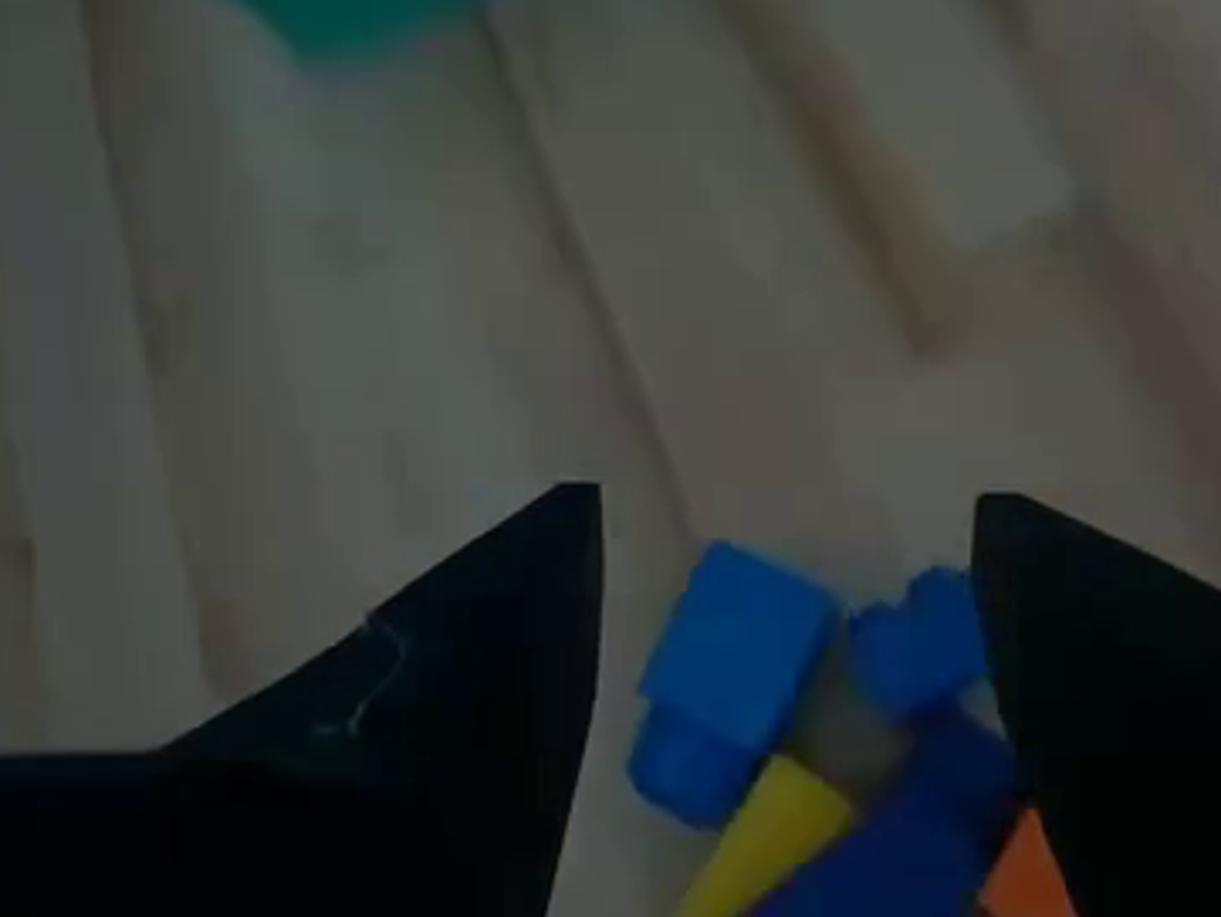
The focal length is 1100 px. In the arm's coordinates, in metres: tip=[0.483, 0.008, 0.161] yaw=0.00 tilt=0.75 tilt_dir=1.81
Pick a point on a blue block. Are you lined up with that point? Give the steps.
Blue block: at (914, 637)
Where the gripper would land if it went straight down: (883, 654)
Error right in the image ≈ 0.006 m
Error up in the image ≈ 0.003 m
Image right, in the arm's axes = (cos(yaw), sin(yaw)) = (cos(0.00), sin(0.00)) = (1.000, 0.000)
Image up, in the arm's axes = (-sin(yaw), cos(yaw)) = (0.000, 1.000)
Move = error right × image right + error up × image up = 0.006 × (1.000, 0.000) + 0.003 × (0.000, 1.000) = (0.006, 0.003) m
Target = tip + move = (0.483, 0.008) + (0.006, 0.003) = (0.489, 0.011) m
Distance to move = √(0.006² + 0.003²) = 0.007 m
Lined up (within 0.02 m)? 0.007 < 0.02, so yes
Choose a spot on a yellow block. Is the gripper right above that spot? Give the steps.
Yellow block: at (796, 813)
Where the gripper would land if it went straight down: (883, 654)
Error right in the image ≈ -0.022 m
Error up in the image ≈ -0.032 m
Image right, in the arm's axes = (cos(yaw), sin(yaw)) = (cos(0.00), sin(0.00)) = (1.000, 0.000)
Image up, in the arm's axes = (-sin(yaw), cos(yaw)) = (0.000, 1.000)
Move = error right × image right + error up × image up = -0.022 × (1.000, 0.000) + (-0.032) × (0.000, 1.000) = (-0.022, -0.032) m
Target = tip + move = (0.483, 0.008) + (-0.022, -0.032) = (0.461, -0.024) m
Distance to move = √((-0.022)² + (-0.032)²) = 0.039 m
Lined up (within 0.02 m)? 0.039 ≥ 0.02, so no
